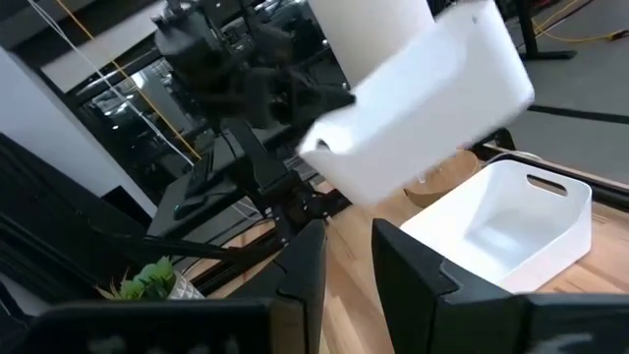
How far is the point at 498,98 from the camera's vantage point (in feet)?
0.91

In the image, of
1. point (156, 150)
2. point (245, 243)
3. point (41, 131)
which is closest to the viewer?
point (245, 243)

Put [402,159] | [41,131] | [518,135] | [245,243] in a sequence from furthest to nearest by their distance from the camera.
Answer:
[41,131], [518,135], [245,243], [402,159]

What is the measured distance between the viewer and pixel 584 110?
2007 millimetres

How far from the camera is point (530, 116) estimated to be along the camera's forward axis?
224.6 cm

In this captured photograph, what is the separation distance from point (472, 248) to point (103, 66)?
151.50 inches

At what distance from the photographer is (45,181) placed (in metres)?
0.57

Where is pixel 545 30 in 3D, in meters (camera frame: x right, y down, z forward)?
(2.359, -1.543, 3.322)

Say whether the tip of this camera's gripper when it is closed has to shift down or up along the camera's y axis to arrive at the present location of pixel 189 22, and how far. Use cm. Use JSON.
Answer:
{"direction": "up", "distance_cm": 18.0}

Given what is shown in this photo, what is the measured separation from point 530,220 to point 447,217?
0.350ft

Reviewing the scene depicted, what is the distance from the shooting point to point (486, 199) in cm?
46.9

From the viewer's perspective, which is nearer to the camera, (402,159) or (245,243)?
(402,159)

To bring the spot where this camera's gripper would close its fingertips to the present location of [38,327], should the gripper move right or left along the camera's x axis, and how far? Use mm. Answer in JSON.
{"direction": "left", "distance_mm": 42}

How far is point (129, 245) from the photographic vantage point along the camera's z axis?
2.024 ft

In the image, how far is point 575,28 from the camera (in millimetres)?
3057

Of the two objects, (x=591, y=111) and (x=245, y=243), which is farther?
(x=591, y=111)

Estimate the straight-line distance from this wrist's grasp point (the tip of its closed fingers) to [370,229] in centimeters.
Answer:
51.3

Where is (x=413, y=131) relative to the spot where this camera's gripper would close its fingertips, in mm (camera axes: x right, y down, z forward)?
(73, -61, 182)

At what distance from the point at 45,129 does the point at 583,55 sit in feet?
15.58

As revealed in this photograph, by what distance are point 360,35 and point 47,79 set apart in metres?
3.83

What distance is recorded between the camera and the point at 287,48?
33.1 cm

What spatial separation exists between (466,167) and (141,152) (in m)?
3.67

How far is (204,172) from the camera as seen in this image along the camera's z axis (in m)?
1.23

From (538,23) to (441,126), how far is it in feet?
14.12

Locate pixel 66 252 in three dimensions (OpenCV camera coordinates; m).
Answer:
(-0.474, 0.139, 0.586)

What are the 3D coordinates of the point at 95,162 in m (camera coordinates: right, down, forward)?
(-2.259, -0.149, 3.161)
